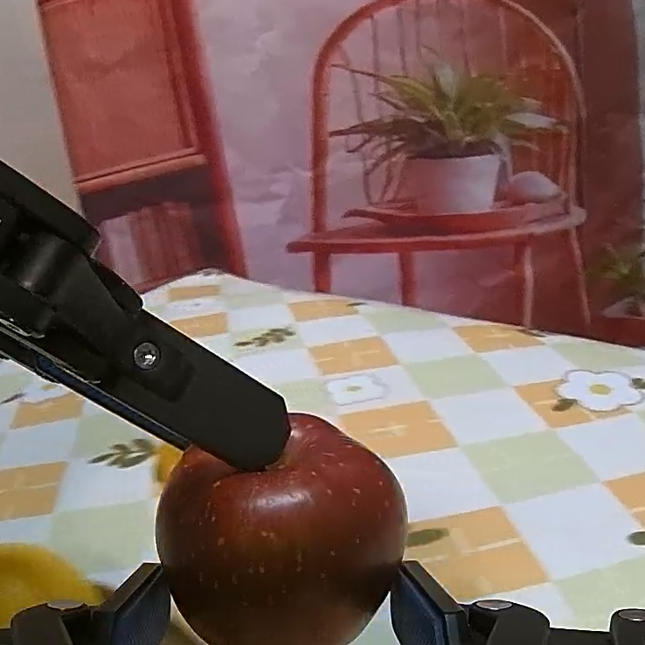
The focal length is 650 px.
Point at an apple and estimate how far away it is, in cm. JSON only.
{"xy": [278, 560], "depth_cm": 11.8}
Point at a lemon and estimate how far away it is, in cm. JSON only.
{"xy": [2, 580], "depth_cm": 20.4}
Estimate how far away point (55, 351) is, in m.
0.11
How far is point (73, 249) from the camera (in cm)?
9.2
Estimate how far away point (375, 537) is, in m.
0.13
